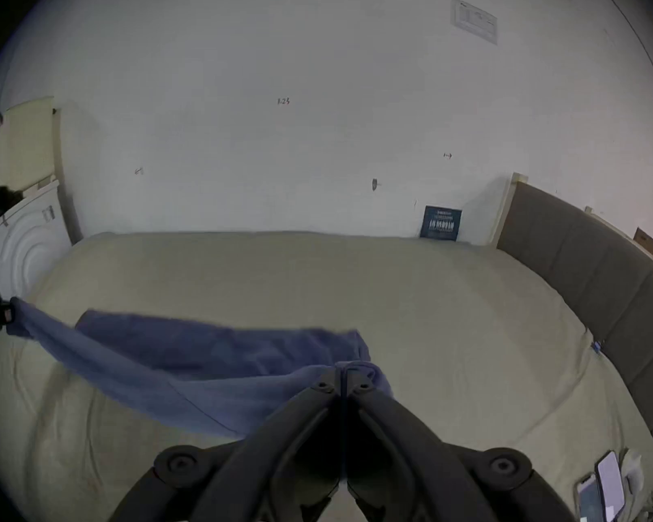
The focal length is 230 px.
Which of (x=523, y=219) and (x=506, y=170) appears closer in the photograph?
(x=523, y=219)

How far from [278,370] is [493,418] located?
0.352 meters

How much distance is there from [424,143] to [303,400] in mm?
872

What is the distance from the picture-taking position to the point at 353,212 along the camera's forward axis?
84.9cm

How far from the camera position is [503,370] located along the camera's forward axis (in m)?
0.309

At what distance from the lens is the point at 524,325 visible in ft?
1.302

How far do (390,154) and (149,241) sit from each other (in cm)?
96.8

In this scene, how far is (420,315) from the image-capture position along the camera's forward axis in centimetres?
45.6

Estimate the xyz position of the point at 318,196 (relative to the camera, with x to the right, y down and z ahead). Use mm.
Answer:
(-29, -233, 817)

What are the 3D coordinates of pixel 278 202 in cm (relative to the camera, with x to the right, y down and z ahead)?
(-17.8, -21.3, 82.3)

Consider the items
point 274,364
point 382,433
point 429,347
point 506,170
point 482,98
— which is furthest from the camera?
point 506,170

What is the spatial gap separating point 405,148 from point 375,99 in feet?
0.672

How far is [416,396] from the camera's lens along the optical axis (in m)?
0.293

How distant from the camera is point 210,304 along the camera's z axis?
1.524ft

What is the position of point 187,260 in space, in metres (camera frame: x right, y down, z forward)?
(-0.423, -0.006, 0.626)

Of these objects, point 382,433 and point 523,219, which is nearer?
point 382,433

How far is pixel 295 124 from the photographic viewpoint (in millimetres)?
688

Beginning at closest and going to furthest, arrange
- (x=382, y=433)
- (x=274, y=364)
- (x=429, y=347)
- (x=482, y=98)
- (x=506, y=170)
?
1. (x=382, y=433)
2. (x=274, y=364)
3. (x=429, y=347)
4. (x=482, y=98)
5. (x=506, y=170)

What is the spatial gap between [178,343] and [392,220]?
795 millimetres

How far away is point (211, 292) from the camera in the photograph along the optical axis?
0.502 metres

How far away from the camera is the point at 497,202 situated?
799 mm

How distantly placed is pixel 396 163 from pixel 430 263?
1.236 feet

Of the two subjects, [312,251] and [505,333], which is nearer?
[505,333]
